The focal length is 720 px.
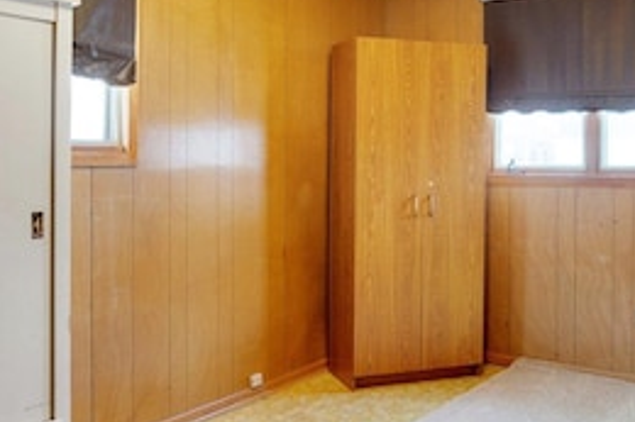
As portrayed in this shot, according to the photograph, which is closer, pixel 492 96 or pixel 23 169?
pixel 23 169

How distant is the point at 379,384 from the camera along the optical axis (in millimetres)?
3841

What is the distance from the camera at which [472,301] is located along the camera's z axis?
4005mm

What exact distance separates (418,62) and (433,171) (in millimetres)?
591

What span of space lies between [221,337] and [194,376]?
0.23m

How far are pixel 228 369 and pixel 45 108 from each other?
1895mm

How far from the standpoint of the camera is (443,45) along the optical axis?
3.83m

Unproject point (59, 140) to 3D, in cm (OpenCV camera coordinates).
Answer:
(-70, -20, 198)

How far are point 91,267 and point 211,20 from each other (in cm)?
126

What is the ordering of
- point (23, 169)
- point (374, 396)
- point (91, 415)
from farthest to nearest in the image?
point (374, 396) → point (91, 415) → point (23, 169)

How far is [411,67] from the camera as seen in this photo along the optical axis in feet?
12.4

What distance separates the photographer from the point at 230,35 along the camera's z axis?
3.42m

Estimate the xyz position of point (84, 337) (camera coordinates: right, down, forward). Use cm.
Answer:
(-89, 48, 283)

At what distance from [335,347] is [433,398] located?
2.04 feet

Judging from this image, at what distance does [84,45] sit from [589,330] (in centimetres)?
292

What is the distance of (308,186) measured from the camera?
395 centimetres

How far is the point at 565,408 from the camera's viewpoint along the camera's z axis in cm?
339

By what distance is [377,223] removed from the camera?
3771 mm

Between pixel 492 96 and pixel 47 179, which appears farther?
pixel 492 96

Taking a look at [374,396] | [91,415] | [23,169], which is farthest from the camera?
[374,396]

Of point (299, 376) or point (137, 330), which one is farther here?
point (299, 376)

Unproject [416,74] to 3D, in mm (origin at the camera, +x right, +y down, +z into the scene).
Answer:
(527, -733, 3803)

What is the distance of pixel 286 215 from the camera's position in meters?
3.82
